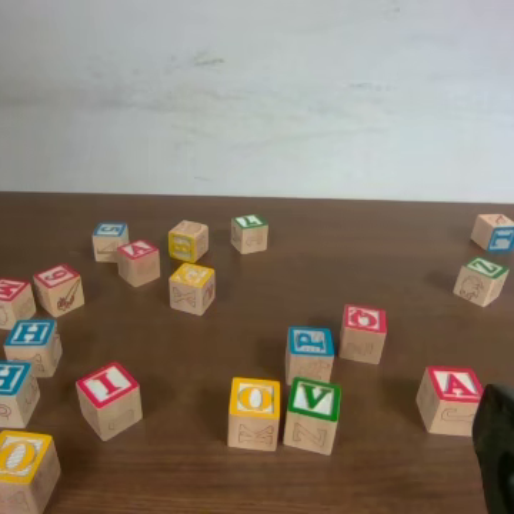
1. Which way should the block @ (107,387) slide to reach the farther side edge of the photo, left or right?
Right
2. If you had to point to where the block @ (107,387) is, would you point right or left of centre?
Left
